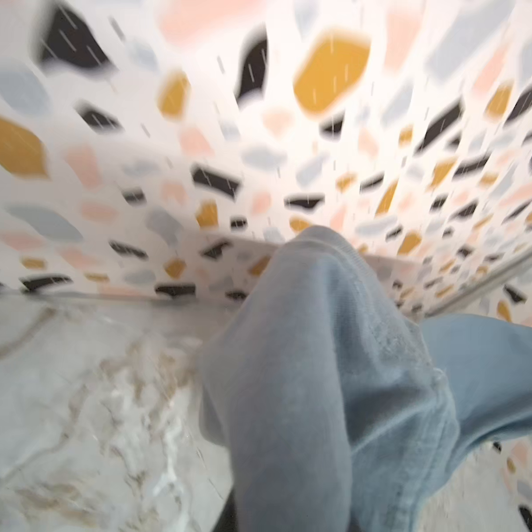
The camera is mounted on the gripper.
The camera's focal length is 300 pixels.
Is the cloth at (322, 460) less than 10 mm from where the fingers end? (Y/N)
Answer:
N
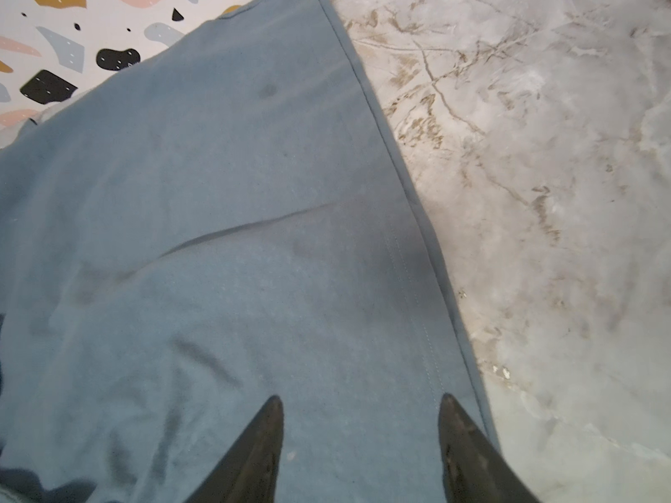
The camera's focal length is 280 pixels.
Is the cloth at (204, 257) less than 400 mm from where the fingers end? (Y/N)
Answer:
Y
